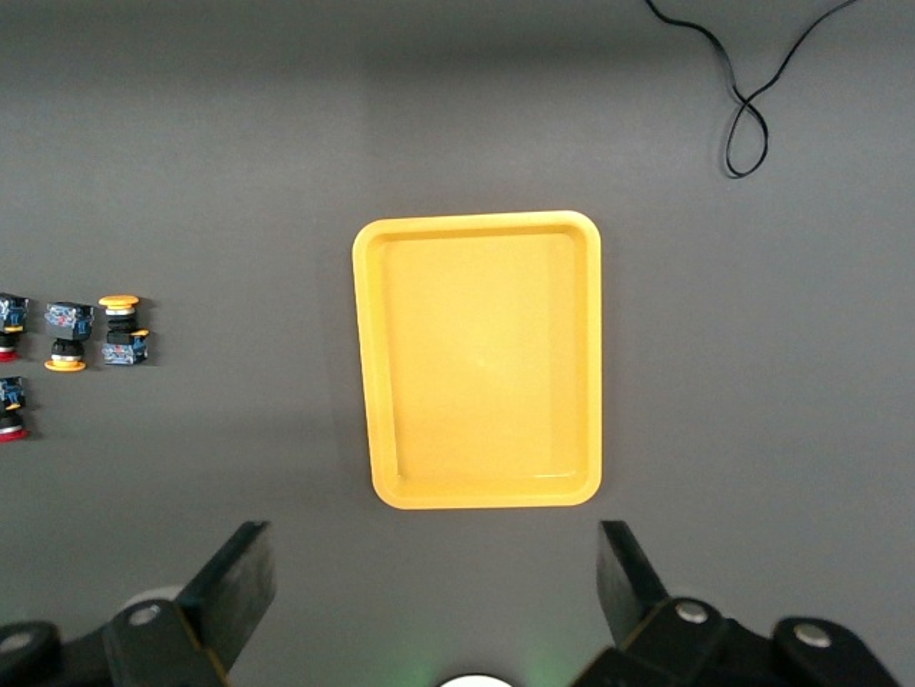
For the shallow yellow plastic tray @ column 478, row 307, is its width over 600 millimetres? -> No.
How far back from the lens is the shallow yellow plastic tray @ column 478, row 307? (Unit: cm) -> Roughly 62.9 centimetres from the viewpoint.
